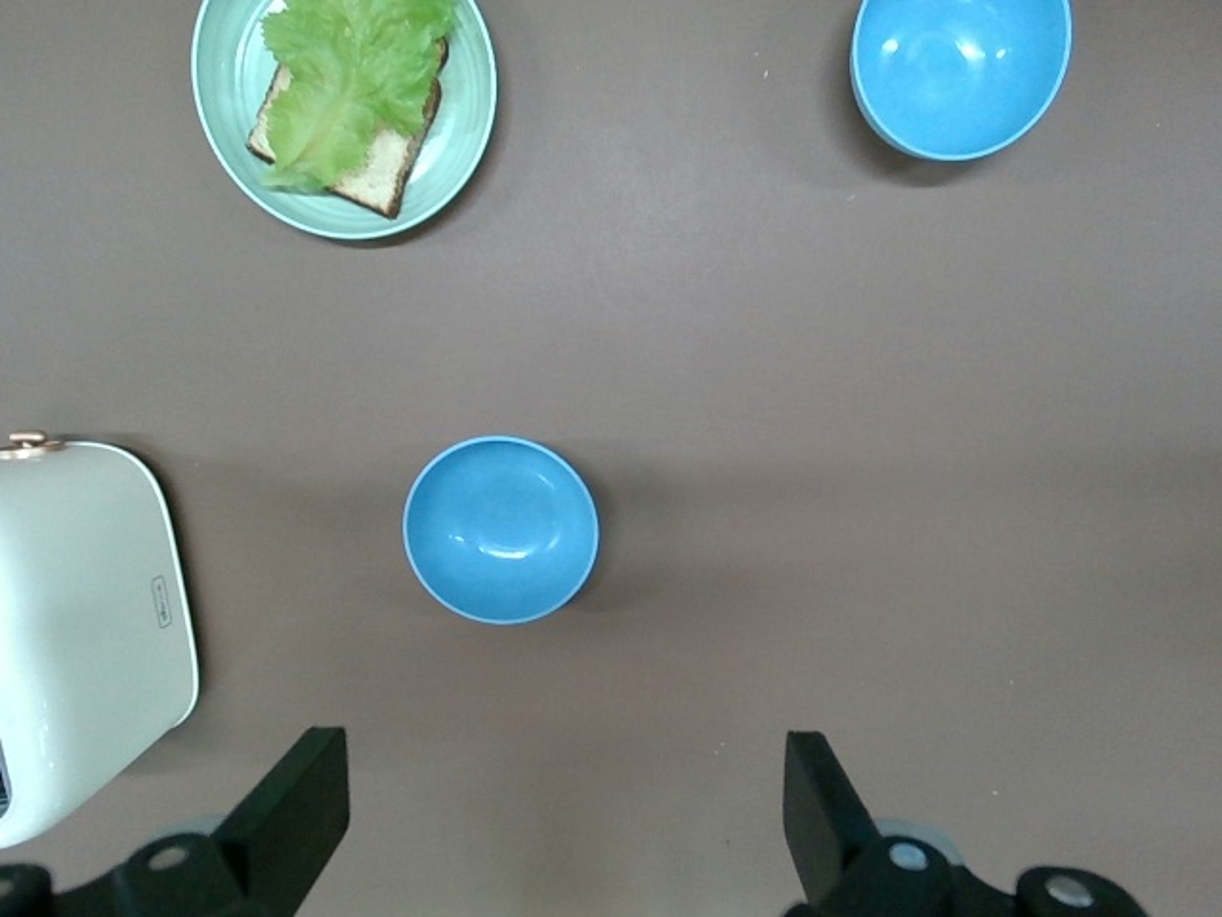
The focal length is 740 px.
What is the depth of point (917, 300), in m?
0.528
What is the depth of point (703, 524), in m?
0.563
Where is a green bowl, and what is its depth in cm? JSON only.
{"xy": [231, 58], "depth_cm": 48.9}
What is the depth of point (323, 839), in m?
0.138
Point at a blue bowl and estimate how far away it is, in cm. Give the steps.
Position in the image: (499, 516)
Edge pixels: (405, 530), (598, 530)
Size in pixels = 598 - 405 = 193 px
Real size ≈ 13.8 cm
Distance = focal length * real size / size in pixels = 740 * 13.8 / 193 = 52.9 cm
